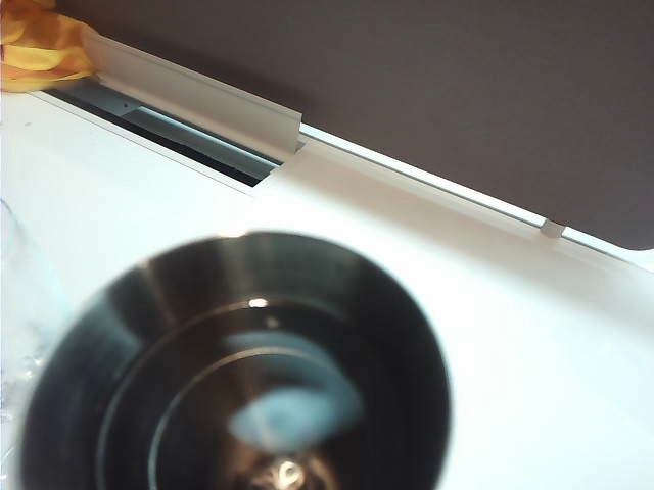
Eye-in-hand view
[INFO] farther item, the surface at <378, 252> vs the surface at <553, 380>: the surface at <378, 252>
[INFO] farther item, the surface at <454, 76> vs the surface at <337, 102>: the surface at <337, 102>
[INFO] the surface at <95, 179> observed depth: 50.9 cm
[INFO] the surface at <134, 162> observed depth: 53.8 cm
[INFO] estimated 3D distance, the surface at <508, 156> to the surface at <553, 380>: 23.3 cm
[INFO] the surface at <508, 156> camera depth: 49.8 cm
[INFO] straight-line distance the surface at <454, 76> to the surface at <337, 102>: 14.6 cm
